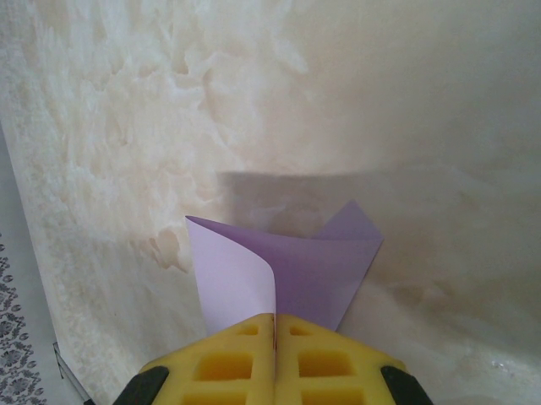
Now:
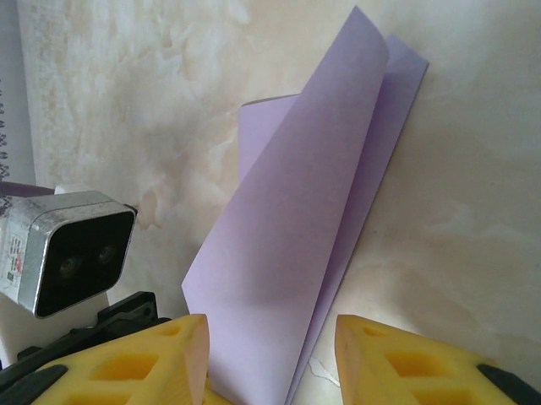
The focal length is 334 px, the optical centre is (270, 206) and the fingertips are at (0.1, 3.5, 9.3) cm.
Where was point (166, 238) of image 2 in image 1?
[194, 286]
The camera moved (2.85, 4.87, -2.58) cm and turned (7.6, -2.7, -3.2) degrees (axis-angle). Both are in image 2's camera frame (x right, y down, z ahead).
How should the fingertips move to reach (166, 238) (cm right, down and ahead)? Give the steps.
In image 1: (194, 286)
Lens distortion: small
With the camera's turn undone = (194, 286) rotated by (-7.6, 2.7, 3.2) degrees = (202, 329)
Parallax in y = 329 - 238 = 91 px
Pixels from centre = 329 - 206 = 123 px
Depth = (focal length * move down - pixels from centre * move ahead) / parallax = (334 * 4.87 - 123 * (-2.58)) / 91 = (1626.58 - (-317.34)) / 91 = 1943.92 / 91 = 21.4 cm
Right of the camera = (x - centre x) * depth / focal length = (166 - 270) * 21.4 / 334 = -6.7 cm
Down from the camera = (y - centre y) * depth / focal length = (238 - 206) * 21.4 / 334 = 2.1 cm
From the fingertips = (right, down, depth) - fingertips = (-6.7, 2.1, 21.4) - (0.1, 3.5, 9.3) = (-6.8, -1.4, 12.1) cm
Between the fingers? no
